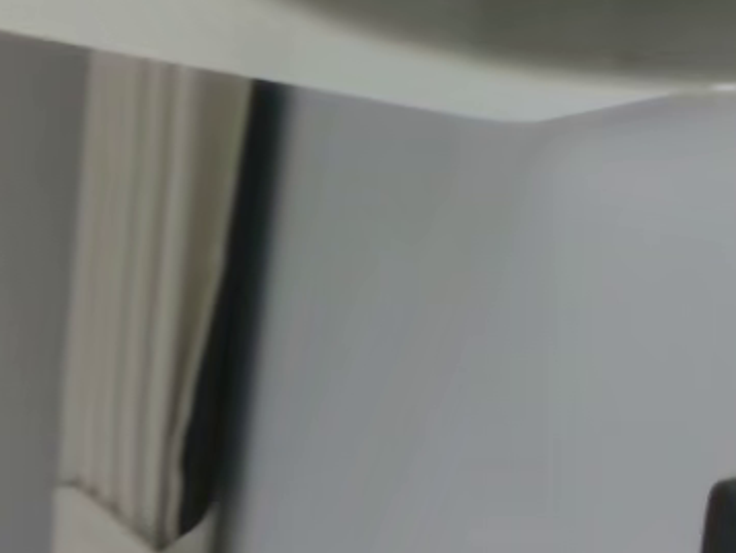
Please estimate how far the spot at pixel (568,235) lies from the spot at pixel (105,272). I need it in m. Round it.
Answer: The distance is about 0.64 meters.
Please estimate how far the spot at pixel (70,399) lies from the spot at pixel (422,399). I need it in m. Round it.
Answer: The distance is about 0.52 meters.
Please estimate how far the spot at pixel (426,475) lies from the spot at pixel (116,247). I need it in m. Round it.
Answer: The distance is about 0.50 meters.
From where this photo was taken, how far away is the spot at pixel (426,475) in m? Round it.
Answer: I'd estimate 0.80 meters.
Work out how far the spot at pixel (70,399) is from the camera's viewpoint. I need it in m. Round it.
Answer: The camera is 1.22 meters from the spot at pixel (70,399).
